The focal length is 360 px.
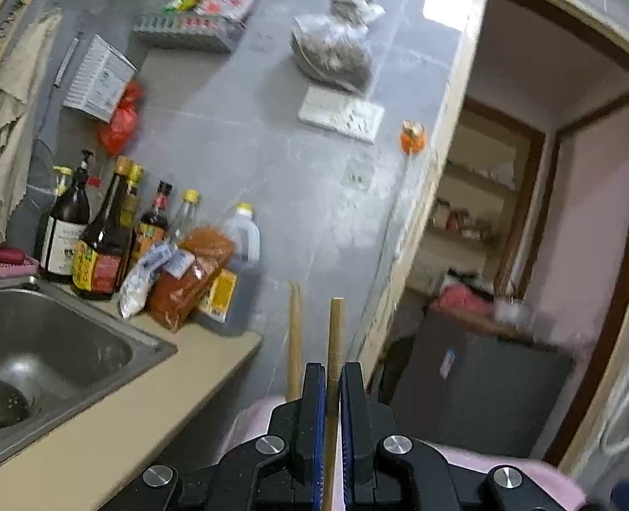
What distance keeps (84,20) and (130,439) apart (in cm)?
75.8

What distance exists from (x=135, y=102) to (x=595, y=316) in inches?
64.53

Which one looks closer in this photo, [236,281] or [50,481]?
[50,481]

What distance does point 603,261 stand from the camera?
1.082 m

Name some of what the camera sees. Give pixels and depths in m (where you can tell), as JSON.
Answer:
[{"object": "wooden chopstick", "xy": [335, 324]}, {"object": "steel sink", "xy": [3, 350]}, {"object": "counter", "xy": [50, 485], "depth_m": 0.174}]

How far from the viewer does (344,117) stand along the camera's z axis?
723mm

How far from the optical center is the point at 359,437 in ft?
0.266

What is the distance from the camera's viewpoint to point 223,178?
0.752 m

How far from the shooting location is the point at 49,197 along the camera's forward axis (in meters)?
0.601

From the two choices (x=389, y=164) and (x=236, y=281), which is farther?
(x=389, y=164)

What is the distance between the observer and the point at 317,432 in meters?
0.085

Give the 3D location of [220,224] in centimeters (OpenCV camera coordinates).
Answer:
(-19.2, -6.4, 71.9)

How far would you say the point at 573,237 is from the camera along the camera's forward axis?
4.470 ft

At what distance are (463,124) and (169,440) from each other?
2249mm

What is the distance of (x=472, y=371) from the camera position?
1.053 m

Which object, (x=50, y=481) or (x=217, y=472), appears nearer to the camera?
(x=217, y=472)

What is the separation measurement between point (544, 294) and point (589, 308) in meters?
0.414

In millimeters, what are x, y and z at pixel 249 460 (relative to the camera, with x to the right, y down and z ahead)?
(-16, 47, 73)
